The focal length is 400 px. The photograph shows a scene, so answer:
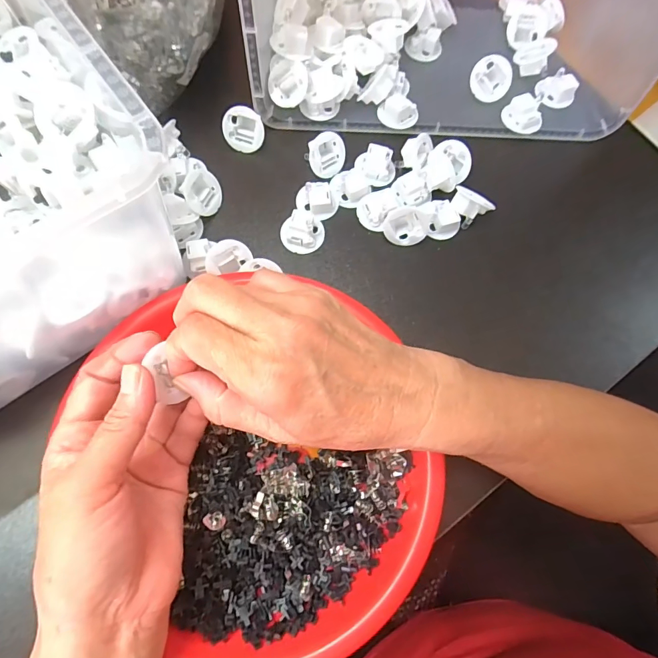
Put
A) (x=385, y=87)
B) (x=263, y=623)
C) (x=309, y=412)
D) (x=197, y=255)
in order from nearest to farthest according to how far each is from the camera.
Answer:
(x=309, y=412)
(x=263, y=623)
(x=197, y=255)
(x=385, y=87)

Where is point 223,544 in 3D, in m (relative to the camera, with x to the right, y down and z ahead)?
(-0.063, 0.128, 0.240)

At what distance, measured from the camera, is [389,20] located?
328 mm

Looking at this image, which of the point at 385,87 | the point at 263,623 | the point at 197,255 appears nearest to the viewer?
the point at 263,623

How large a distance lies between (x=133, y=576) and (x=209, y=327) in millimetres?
114

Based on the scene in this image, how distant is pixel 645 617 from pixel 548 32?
546mm

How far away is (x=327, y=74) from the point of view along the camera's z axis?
0.314 meters

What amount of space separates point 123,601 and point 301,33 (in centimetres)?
36.0

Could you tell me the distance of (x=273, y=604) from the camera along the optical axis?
23.3 cm

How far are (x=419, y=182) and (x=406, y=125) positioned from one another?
55mm

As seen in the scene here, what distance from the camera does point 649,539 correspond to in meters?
0.258

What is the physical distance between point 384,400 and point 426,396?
0.023m

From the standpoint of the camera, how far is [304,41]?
0.297m

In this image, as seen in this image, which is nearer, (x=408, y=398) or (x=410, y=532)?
(x=408, y=398)

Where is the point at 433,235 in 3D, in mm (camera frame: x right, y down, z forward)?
(81, -72, 313)

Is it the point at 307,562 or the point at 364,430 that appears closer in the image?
the point at 364,430

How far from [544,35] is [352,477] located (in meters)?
0.402

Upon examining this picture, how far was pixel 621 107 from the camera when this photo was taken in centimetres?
32.2

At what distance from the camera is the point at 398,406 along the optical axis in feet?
0.628

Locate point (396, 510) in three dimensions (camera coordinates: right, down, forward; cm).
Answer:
(4.1, 11.0, 24.5)

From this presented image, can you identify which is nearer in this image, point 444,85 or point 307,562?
point 307,562

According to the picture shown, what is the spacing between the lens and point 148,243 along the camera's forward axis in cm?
25.3

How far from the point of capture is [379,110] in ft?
1.087
